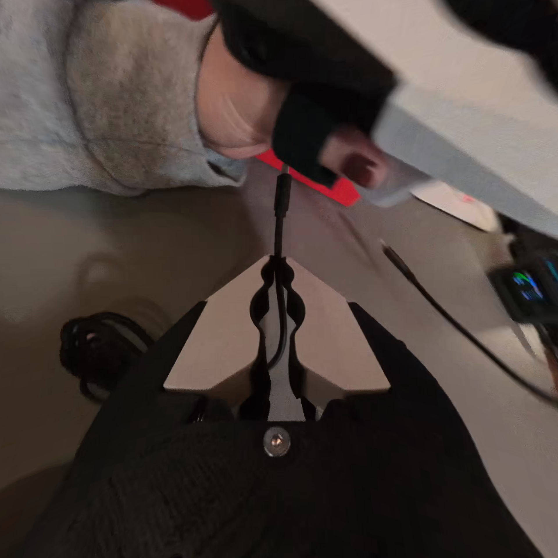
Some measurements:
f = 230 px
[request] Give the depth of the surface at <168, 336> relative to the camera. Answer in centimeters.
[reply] 8.1 cm
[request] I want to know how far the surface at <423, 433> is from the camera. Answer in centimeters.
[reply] 5.5 cm
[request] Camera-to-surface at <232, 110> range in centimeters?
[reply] 10.5 cm
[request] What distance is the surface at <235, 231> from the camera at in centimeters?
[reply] 19.9 cm
